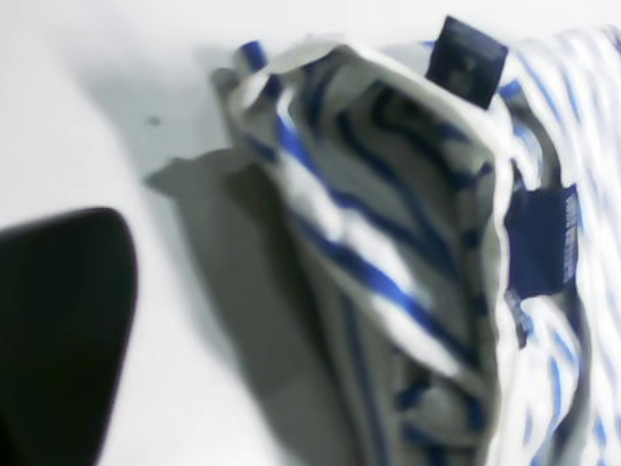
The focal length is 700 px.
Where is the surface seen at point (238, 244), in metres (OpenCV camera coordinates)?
(-0.022, 0.004, 0.227)

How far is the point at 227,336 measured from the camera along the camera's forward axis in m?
0.214

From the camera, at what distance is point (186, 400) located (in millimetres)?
200

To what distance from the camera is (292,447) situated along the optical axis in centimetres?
21.1

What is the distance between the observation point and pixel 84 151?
0.212 metres

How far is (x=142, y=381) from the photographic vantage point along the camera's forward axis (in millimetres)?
195

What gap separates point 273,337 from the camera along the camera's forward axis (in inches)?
8.72

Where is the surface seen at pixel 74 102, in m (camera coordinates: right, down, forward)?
(-0.066, -0.037, 0.215)

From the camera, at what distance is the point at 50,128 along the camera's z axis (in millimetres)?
208

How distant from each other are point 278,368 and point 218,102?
0.091 metres

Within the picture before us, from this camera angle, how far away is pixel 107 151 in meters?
0.216

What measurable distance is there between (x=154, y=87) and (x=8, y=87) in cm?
4.2

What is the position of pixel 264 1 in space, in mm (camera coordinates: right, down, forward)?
(-16, -86, 272)

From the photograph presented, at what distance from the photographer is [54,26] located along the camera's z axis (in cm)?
22.1
